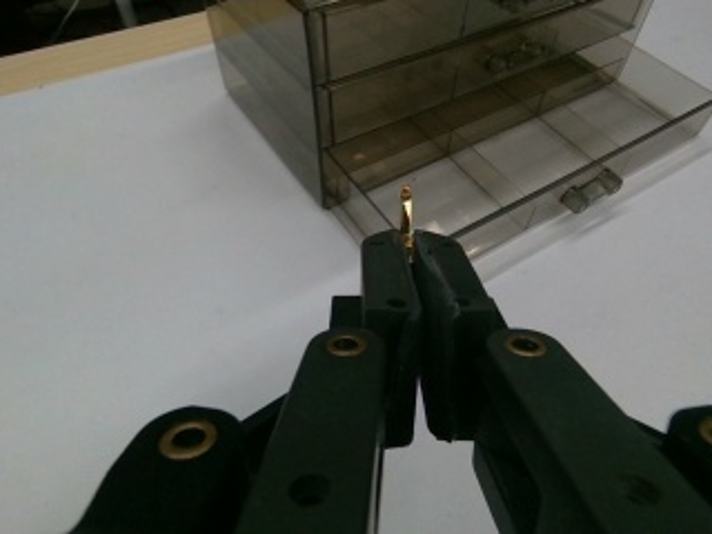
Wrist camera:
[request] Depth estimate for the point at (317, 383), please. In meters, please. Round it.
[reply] 0.07 m
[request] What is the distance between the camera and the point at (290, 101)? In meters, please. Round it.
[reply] 0.22 m
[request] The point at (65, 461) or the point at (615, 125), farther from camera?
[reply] The point at (615, 125)
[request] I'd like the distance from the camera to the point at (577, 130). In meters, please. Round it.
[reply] 0.29 m
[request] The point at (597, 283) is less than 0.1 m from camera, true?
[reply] No
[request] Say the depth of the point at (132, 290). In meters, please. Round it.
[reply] 0.23 m
